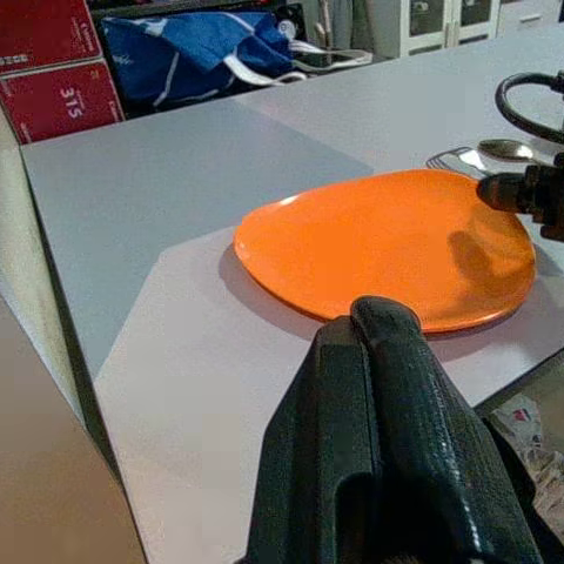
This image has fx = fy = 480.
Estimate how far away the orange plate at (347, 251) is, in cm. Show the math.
Physical size ≈ 22.3 cm
Edge pixels: (236, 251), (532, 251)
Apparent size = 532 - 236 = 296 px
Distance from the camera = focal length * physical size / apparent size = 480 * 22.3 / 296 = 36.2 cm
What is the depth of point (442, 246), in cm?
37.4
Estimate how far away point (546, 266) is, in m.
0.348
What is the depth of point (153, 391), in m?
0.275
